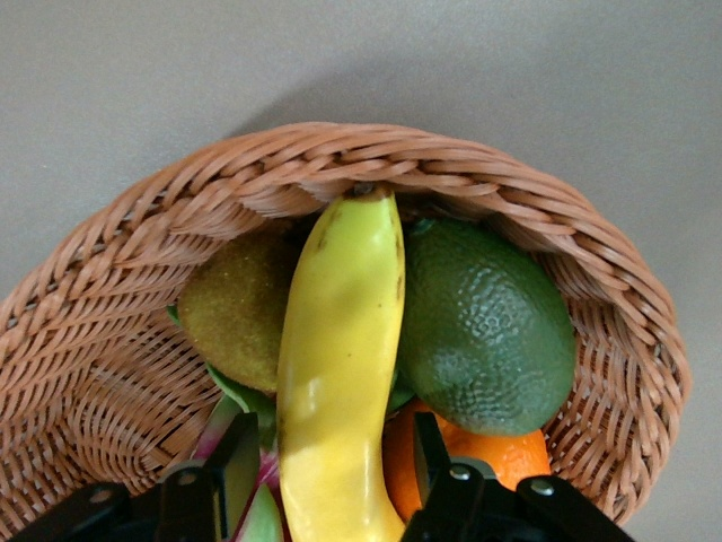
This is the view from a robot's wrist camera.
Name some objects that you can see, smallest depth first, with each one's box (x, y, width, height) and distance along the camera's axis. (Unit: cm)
- yellow banana: [276, 185, 129, 357]; 12.3 cm
- brown kiwi: [178, 231, 124, 163]; 15.4 cm
- orange fruit: [382, 399, 169, 123]; 17.0 cm
- brown wicker basket: [0, 123, 692, 416]; 22.8 cm

